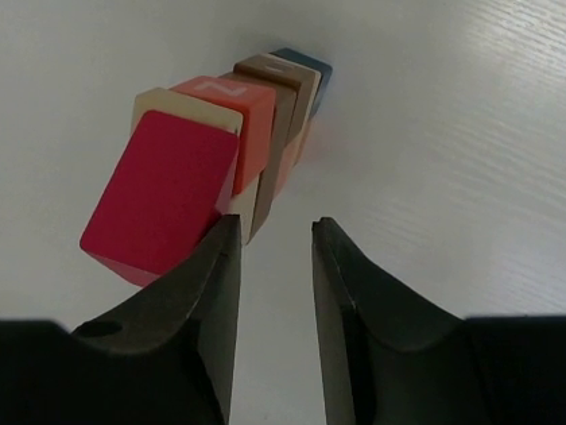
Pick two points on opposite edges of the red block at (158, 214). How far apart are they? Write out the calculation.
Real size ≈ 4.5 cm
Endpoints: (127, 278), (203, 126)
Size in the image = √((203 − 127)² + (278 − 126)²) = 170 px
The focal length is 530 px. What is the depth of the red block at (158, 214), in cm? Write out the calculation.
Distance from the camera = focal length × real size ÷ size in the image = 530 × 4.5 ÷ 170 = 14.0 cm
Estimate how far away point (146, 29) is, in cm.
30.8
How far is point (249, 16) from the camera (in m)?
0.290
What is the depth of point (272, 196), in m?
0.228
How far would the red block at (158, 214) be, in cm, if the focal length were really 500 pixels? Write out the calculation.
Distance from the camera = focal length × real size ÷ size in the image = 500 × 4.5 ÷ 170 = 13.2 cm
